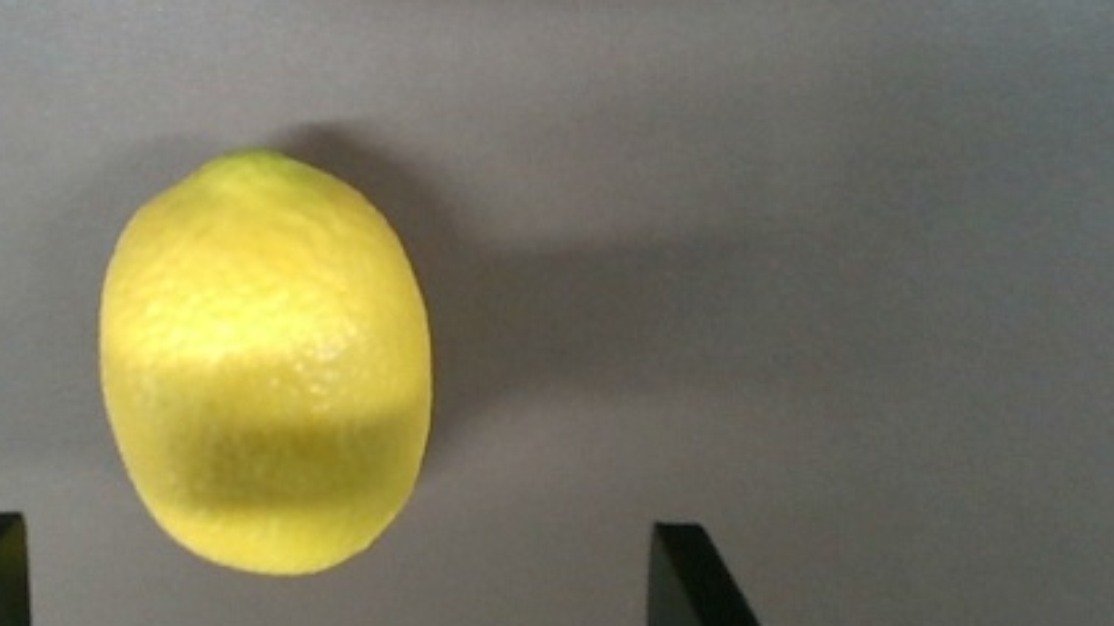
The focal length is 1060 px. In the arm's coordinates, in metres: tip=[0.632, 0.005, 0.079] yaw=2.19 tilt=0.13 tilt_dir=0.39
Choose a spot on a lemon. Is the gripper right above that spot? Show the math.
Lemon: pixel (268, 374)
Going straight down, the gripper lands at: (354, 478)
Offset right in the picture ≈ -0.015 m
Offset up in the picture ≈ 0.022 m
Picture right, in the arm's axes = (cos(yaw), sin(yaw)) = (cos(2.19), sin(2.19)) = (-0.580, 0.814)
Picture up, in the arm's axes = (-sin(yaw), cos(yaw)) = (-0.814, -0.580)
Move = offset right * picture right + offset up * picture up = -0.015 * (-0.580, 0.814) + 0.022 * (-0.814, -0.580) = (-0.009, -0.025) m
New position = tip + move = (0.632, 0.005) + (-0.009, -0.025) = (0.623, -0.020) m
Length of the move = sqrt((-0.009)^2 + (-0.025)^2) = 0.027 m
Lined up (within 0.02 m)? 0.027 >= 0.02, so no
